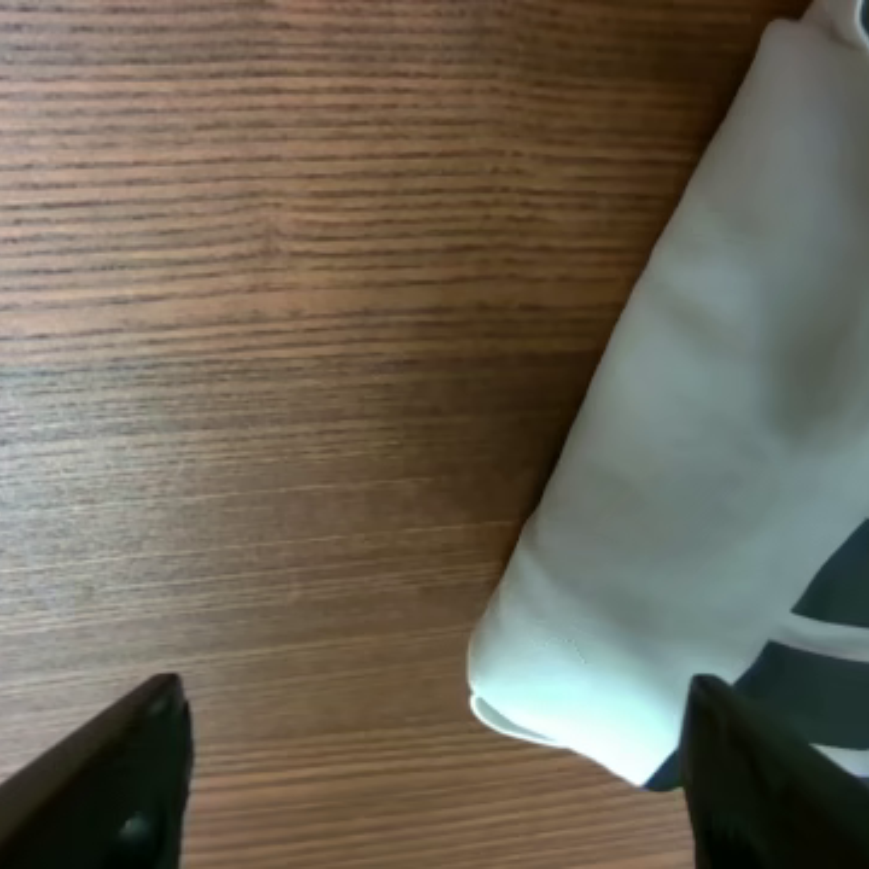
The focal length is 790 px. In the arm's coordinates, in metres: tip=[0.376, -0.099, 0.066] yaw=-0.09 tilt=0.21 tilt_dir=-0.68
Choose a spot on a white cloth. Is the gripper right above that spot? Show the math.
White cloth: pixel (686, 558)
Where the gripper would land: (372, 396)
Offset right in the image: about 0.058 m
Offset up in the image: about -0.024 m
Image right, in the arm's axes = (cos(yaw), sin(yaw)) = (cos(-0.09), sin(-0.09)) = (0.996, -0.090)
Image up, in the arm's axes = (-sin(yaw), cos(yaw)) = (0.090, 0.996)
Move = offset right * image right + offset up * image up = 0.058 * (0.996, -0.090) + (-0.024) * (0.090, 0.996) = (0.056, -0.029) m
Goal = tip + move = (0.376, -0.099) + (0.056, -0.029) = (0.432, -0.128) m
Length of the move = sqrt(0.056^2 + (-0.029)^2) = 0.063 m
Lined up (within 0.02 m)? 0.063 >= 0.02, so no
